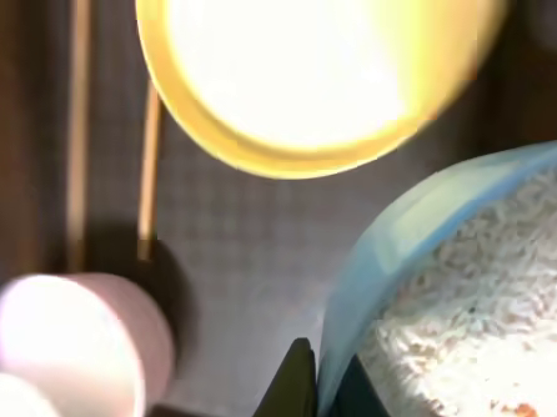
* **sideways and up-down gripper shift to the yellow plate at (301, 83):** Left: 7 millimeters / up: 49 millimeters.
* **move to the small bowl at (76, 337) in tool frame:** Left: 139 millimeters / down: 87 millimeters / forward: 113 millimeters.
